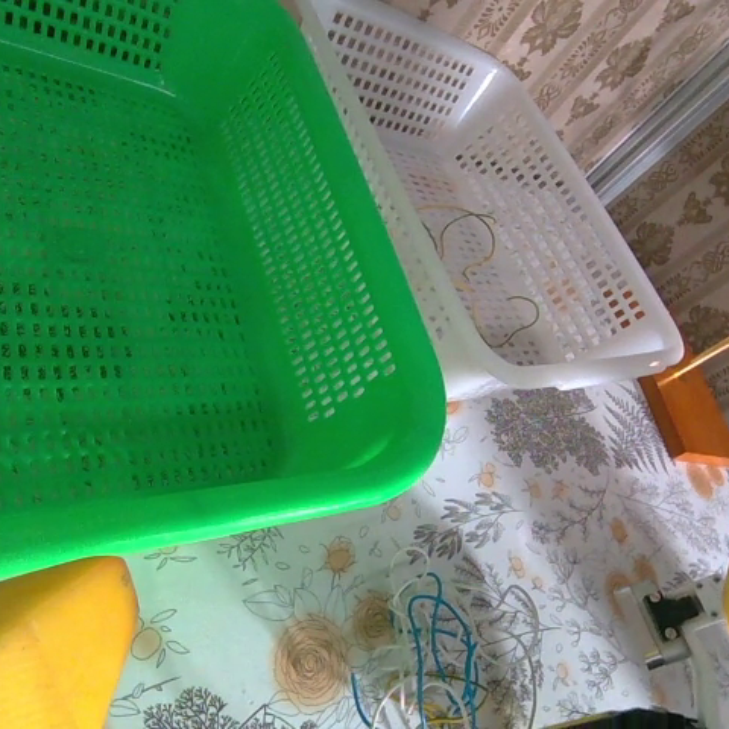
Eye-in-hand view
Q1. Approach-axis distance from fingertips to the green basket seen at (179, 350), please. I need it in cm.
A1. 22.5 centimeters from the fingertips.

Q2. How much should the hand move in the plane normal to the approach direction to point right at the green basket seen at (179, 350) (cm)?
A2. It's 13.3 centimeters to the left and 6.2 centimeters down.

